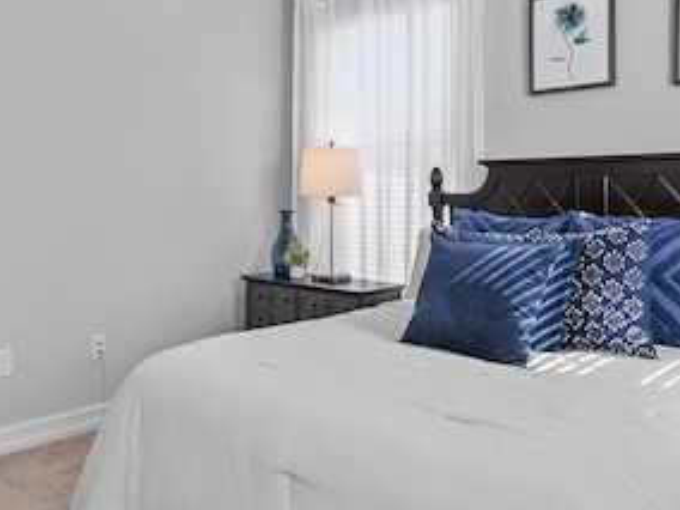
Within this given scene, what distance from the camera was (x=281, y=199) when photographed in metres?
4.47

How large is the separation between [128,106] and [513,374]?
7.93ft

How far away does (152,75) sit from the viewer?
3690 mm

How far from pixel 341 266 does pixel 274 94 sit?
3.70ft

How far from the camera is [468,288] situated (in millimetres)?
2321

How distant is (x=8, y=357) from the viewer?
319cm

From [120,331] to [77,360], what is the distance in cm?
27

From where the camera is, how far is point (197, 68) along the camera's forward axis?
12.9 feet

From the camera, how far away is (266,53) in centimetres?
432

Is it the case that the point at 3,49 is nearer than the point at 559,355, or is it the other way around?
the point at 559,355

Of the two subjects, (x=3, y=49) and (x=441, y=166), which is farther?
(x=441, y=166)

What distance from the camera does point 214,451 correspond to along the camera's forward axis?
5.84 feet

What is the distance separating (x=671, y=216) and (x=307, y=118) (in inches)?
80.8

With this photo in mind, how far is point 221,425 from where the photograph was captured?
5.88 feet

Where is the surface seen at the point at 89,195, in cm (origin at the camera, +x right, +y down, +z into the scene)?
(-123, -29, 346)

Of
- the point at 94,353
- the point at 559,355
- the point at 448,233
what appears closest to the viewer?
the point at 559,355

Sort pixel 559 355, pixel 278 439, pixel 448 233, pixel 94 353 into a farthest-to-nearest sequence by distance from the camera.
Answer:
1. pixel 94 353
2. pixel 448 233
3. pixel 559 355
4. pixel 278 439

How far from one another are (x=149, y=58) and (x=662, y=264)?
2559mm

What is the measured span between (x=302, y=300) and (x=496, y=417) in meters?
2.17

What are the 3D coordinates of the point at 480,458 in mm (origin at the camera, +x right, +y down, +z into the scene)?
(258, 382, 1468)

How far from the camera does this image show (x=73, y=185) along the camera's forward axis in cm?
338

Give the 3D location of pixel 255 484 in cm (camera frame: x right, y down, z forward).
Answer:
(-20, 51, 168)
